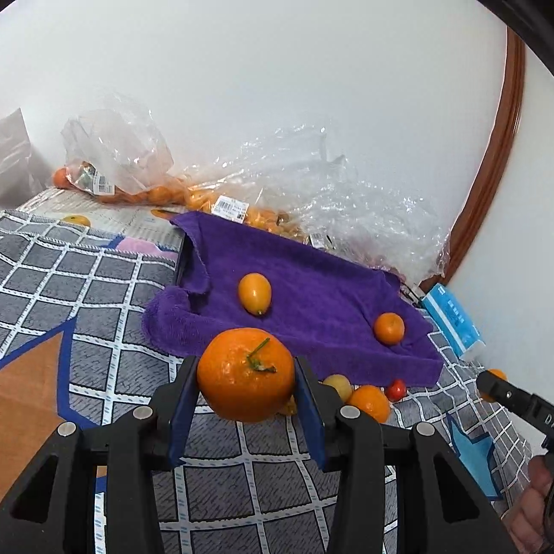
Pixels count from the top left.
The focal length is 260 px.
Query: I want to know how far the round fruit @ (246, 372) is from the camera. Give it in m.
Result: Roughly 0.096 metres.
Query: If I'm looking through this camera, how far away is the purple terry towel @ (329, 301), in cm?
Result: Approximately 33.3 centimetres.
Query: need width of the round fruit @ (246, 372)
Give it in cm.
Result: Close to 3.9 centimetres.
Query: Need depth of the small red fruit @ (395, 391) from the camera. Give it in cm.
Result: 22.0 centimetres.
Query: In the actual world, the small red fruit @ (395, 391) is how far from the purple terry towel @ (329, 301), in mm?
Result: About 149 millimetres.
